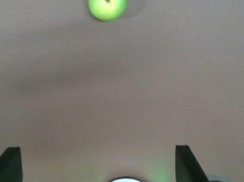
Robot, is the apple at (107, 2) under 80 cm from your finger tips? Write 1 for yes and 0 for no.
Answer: 1
